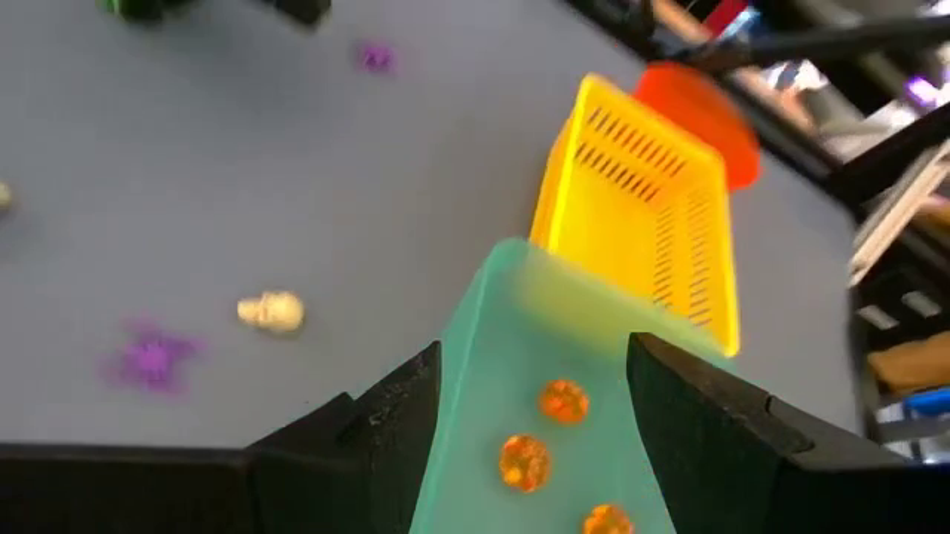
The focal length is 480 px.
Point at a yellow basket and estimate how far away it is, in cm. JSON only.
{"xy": [662, 200], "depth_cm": 34.6}
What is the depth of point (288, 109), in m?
0.256
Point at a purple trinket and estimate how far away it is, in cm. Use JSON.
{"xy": [152, 356], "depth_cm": 17.4}
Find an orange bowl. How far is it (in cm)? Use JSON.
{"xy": [698, 114], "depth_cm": 40.6}
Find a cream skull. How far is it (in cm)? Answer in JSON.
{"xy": [273, 310], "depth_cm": 19.3}
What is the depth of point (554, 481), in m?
0.225
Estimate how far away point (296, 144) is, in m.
0.248
